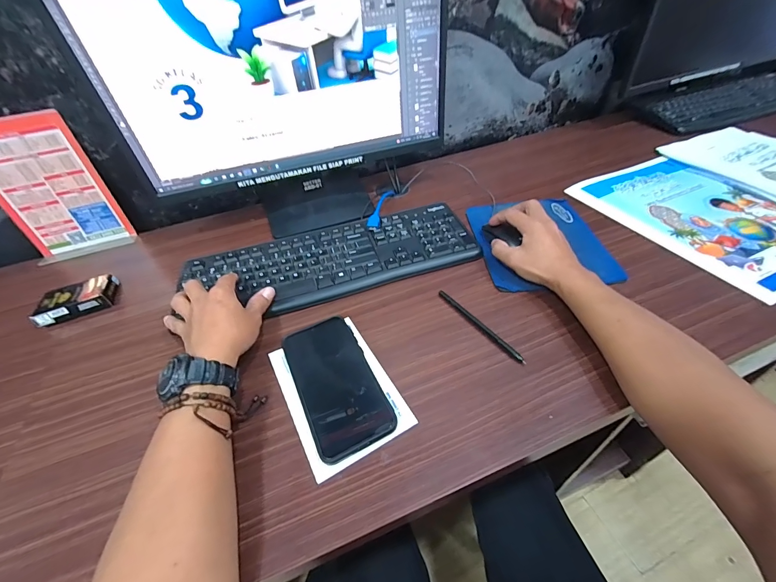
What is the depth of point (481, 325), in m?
0.405
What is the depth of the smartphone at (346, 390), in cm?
36.6
